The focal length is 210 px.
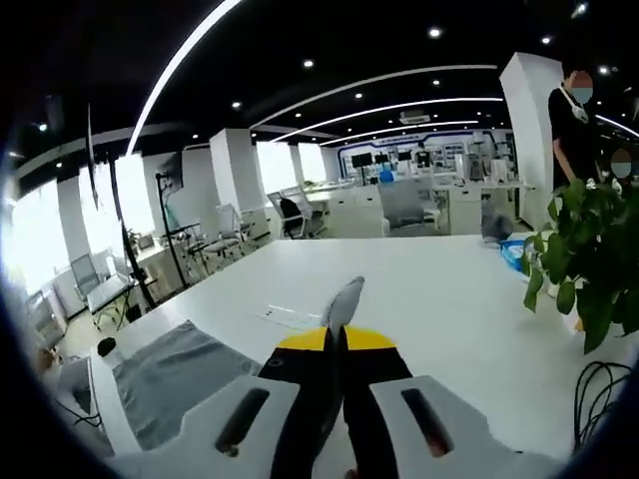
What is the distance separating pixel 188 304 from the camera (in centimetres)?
59.9

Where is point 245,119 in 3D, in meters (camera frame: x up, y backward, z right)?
(2.552, -3.944, -1.869)

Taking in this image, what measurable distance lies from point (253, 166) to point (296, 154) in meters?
1.514

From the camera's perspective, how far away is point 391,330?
38.5 cm

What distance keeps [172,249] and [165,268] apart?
49.16 inches

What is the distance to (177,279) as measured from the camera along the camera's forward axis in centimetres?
258.0

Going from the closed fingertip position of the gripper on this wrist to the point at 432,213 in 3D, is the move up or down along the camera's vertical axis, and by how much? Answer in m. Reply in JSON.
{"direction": "up", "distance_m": 0.276}

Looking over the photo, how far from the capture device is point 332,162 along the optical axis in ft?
19.481

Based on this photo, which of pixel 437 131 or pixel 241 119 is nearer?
pixel 241 119

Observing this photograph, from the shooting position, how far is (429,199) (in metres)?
2.160

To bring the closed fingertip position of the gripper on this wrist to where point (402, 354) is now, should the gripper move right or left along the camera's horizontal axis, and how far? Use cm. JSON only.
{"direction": "right", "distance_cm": 12.0}

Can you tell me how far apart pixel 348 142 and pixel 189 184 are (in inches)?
172.35

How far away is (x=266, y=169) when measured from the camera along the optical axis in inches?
206.04

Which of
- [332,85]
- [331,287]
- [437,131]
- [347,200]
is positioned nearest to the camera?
[331,287]

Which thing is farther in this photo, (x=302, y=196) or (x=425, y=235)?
(x=302, y=196)

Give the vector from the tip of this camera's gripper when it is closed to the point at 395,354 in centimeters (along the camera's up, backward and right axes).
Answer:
(0.3, 5.0, 1.8)

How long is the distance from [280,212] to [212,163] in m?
3.509

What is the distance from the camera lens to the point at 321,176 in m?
5.891

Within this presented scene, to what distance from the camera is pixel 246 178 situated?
4331 millimetres

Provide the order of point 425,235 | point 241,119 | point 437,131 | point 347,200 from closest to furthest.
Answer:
point 425,235, point 347,200, point 241,119, point 437,131

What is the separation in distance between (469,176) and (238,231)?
3686 millimetres

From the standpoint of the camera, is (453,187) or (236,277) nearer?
(236,277)

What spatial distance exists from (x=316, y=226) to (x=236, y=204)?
2.365 meters

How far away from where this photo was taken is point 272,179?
17.746ft

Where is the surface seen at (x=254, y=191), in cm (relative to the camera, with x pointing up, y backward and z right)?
(97.0, -452.0, -170.0)

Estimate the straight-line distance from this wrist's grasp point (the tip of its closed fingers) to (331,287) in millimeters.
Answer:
486

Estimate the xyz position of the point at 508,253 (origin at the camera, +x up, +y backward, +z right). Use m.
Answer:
(-0.063, -0.484, 0.562)
